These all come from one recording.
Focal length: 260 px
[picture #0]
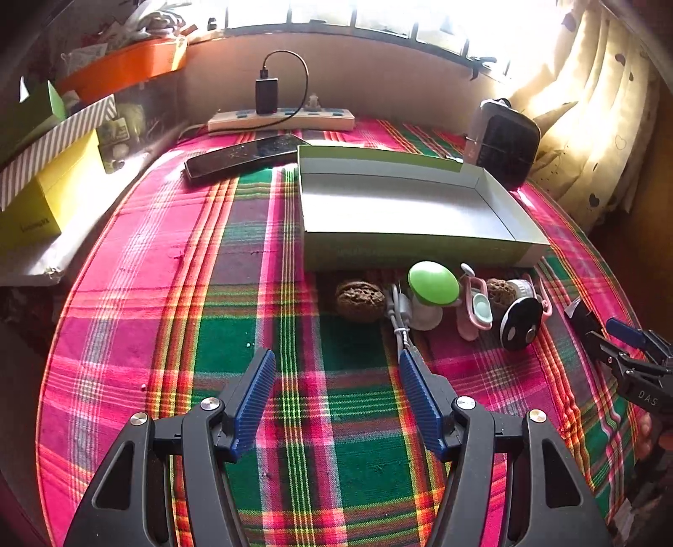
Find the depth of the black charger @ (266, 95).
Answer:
Somewhere near 340 mm.
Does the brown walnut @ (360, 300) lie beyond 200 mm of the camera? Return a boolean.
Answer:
false
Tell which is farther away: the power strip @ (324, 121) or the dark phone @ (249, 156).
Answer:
The power strip is the farther one.
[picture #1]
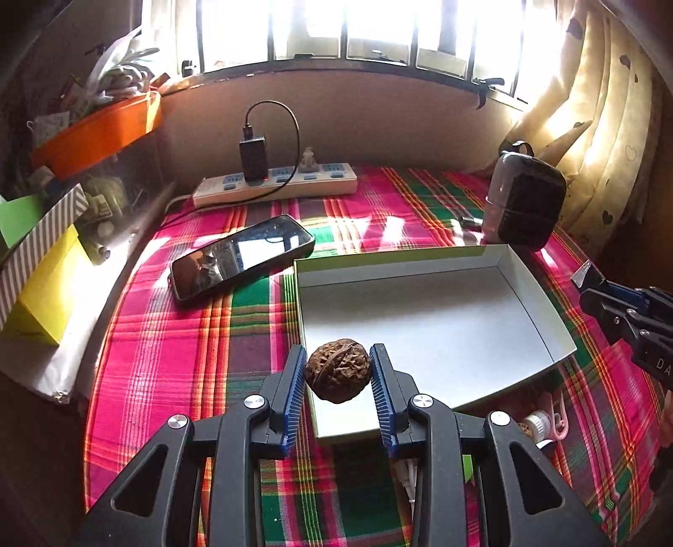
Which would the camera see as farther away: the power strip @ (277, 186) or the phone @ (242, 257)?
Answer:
The power strip is more distant.
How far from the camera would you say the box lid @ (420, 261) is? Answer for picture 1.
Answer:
I'd say 246 mm.
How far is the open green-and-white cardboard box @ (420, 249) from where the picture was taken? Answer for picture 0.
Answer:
About 176 mm.
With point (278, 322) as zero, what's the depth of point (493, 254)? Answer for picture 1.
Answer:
Point (493, 254) is farther by 35 mm.
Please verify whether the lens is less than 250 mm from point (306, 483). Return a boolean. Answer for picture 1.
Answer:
true
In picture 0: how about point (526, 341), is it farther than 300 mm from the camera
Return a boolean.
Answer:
false
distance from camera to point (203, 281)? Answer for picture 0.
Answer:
Roughly 166 mm.
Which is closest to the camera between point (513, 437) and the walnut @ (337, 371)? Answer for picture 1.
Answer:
That would be point (513, 437).
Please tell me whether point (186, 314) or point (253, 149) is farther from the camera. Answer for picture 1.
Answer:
Point (253, 149) is more distant.
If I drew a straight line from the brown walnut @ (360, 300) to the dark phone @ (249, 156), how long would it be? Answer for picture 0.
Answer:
Approximately 238 mm.
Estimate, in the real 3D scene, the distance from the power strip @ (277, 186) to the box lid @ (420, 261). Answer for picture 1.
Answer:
Best guess: 234 mm.
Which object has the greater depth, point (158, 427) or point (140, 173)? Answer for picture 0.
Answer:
Point (140, 173) is further away.
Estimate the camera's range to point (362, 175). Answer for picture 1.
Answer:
441 mm, roughly.
